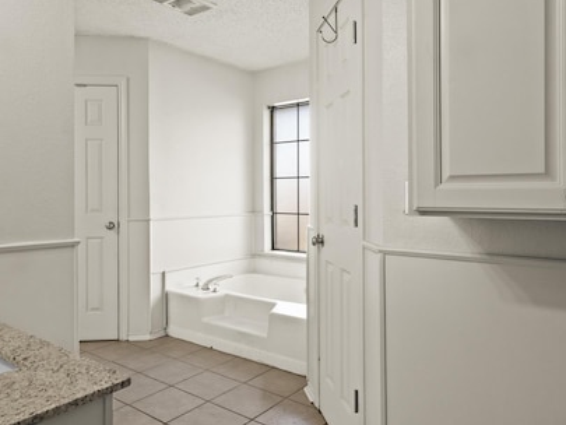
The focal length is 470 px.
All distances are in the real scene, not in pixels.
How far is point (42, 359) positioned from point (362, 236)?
4.28 ft

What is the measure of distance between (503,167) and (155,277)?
3.21 m

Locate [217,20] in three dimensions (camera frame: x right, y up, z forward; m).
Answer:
(-0.49, 1.42, 3.38)

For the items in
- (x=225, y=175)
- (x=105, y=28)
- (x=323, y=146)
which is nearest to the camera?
(x=323, y=146)

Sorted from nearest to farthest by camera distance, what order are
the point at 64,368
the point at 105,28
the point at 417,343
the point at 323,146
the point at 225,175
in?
the point at 64,368, the point at 417,343, the point at 323,146, the point at 105,28, the point at 225,175

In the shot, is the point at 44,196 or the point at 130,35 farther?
the point at 130,35

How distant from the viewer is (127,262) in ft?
12.4

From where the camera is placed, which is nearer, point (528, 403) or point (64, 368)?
point (64, 368)

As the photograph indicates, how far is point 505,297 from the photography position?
4.94ft

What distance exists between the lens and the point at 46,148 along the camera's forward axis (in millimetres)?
1718

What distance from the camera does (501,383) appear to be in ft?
5.02

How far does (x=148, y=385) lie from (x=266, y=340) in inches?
34.2

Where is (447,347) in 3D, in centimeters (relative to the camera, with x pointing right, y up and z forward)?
(53, -44, 162)

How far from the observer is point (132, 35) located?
3649 mm

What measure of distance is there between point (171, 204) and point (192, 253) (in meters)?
0.51

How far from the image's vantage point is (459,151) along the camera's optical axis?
1.26m

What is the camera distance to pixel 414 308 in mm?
1696

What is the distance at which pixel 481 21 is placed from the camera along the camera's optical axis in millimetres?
1208

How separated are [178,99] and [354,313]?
107 inches

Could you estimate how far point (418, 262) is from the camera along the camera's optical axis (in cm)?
168

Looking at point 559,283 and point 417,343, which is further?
point 417,343

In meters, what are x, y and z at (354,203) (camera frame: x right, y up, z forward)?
(0.31, 0.04, 2.13)

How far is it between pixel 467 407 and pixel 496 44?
111 cm
